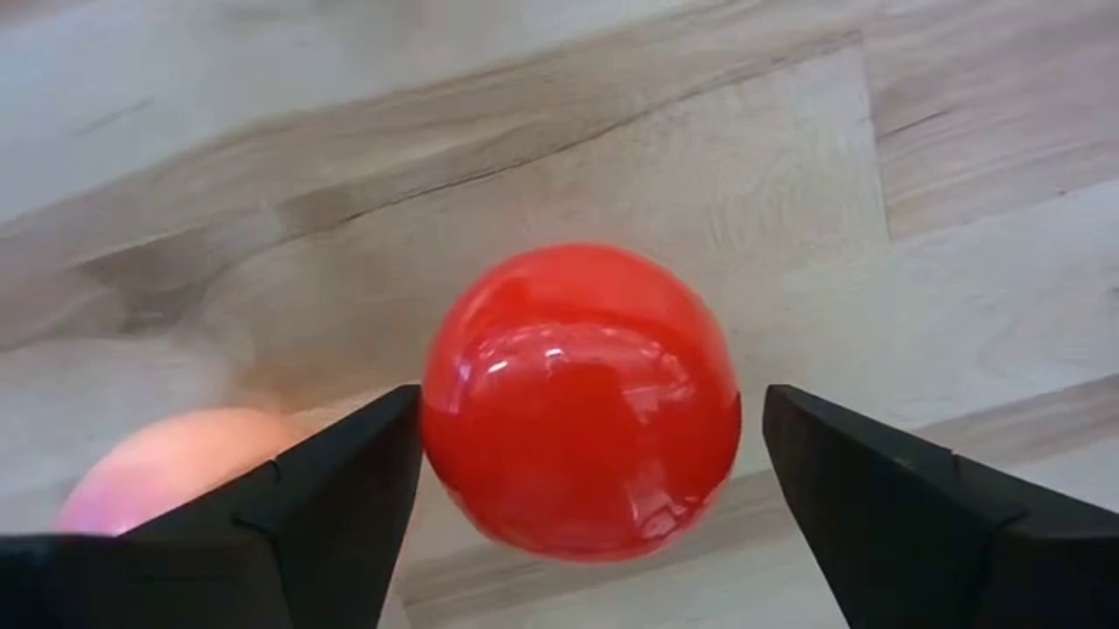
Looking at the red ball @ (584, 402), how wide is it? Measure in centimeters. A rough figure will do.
5 centimeters
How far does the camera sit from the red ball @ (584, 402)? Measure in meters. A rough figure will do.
0.09 meters
